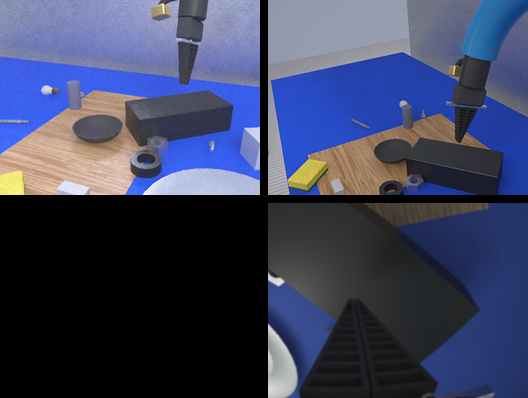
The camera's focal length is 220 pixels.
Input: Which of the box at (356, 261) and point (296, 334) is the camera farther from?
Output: point (296, 334)
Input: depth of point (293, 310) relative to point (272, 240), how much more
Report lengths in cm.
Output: 10.3 centimetres
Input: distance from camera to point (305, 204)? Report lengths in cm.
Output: 14.9 centimetres
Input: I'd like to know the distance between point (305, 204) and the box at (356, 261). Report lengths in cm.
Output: 6.3 centimetres
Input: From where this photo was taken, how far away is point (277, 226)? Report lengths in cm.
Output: 15.6 centimetres
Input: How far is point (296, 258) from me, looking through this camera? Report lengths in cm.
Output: 16.9 centimetres
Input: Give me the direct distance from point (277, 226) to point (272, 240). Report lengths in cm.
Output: 1.5 centimetres
